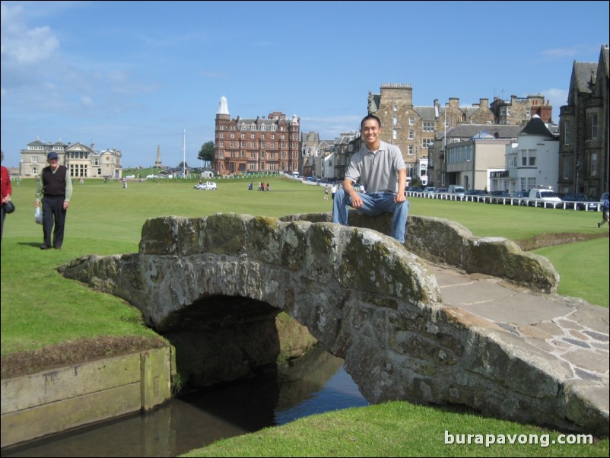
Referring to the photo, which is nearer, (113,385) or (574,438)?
(574,438)

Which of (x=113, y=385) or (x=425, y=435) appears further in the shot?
(x=113, y=385)

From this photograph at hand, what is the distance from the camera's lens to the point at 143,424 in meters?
11.3

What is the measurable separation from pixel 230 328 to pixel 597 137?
58189 mm

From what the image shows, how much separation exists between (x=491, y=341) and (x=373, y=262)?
209 centimetres

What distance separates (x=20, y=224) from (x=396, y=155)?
19.3m

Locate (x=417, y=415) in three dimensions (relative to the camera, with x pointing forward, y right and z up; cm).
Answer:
(729, 133, -219)

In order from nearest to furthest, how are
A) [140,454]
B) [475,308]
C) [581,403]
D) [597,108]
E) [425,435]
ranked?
[581,403] → [425,435] → [475,308] → [140,454] → [597,108]

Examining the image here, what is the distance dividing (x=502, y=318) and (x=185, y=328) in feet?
28.5

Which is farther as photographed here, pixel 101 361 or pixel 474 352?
pixel 101 361

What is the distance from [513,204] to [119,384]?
2028 inches

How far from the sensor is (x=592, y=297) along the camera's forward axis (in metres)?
9.72

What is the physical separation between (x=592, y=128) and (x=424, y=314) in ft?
210

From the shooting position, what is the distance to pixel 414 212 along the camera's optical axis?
1588 inches

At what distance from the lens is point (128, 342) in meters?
11.8

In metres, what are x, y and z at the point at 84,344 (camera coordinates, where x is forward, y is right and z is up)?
(10.65, -3.80, -1.98)

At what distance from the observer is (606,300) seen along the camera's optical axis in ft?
25.5

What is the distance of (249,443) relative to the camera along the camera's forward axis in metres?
7.48

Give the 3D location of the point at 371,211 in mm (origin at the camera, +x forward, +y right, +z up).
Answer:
(10328, 1111, 286)

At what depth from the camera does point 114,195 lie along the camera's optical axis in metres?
50.5

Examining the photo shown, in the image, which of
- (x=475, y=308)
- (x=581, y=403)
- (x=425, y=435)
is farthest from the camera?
(x=475, y=308)

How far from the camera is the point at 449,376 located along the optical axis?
7.32 m

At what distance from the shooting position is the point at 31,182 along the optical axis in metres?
53.6
